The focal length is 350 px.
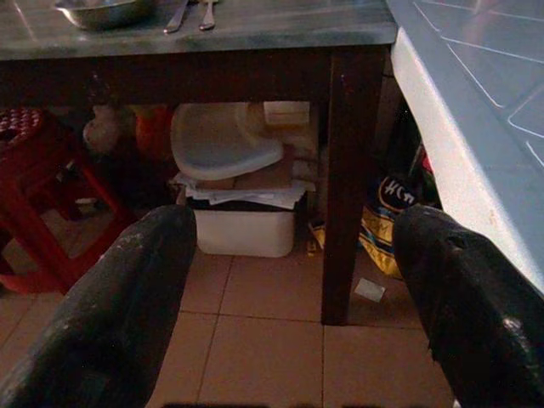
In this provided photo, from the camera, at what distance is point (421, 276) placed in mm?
85

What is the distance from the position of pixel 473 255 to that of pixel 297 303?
860mm

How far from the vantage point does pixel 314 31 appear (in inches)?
14.37

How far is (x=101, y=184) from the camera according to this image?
94.2cm

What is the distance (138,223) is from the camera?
81 millimetres

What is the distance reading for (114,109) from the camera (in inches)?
41.48

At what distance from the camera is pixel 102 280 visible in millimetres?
63

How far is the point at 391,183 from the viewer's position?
2.667 feet

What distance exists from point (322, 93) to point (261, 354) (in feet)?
2.051

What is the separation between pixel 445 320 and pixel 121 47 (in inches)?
17.09

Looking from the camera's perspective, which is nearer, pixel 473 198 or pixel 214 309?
pixel 473 198

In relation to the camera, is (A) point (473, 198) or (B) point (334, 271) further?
(B) point (334, 271)

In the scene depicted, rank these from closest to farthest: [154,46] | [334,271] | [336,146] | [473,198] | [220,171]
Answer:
[473,198] → [154,46] → [336,146] → [334,271] → [220,171]

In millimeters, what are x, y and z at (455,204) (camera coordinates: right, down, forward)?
(99, 0, 189)

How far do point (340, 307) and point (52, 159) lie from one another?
76.1 cm

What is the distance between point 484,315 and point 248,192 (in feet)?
2.597

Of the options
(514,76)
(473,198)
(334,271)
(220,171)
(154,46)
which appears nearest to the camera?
(473,198)

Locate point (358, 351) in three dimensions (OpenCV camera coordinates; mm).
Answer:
(195, 339, 802)

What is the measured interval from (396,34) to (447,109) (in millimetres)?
180

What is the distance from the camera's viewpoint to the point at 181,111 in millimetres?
1024

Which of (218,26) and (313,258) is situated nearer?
(218,26)

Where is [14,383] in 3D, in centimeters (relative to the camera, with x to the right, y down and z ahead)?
(-3.9, 2.7, 5.2)

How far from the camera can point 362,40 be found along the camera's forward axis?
363mm
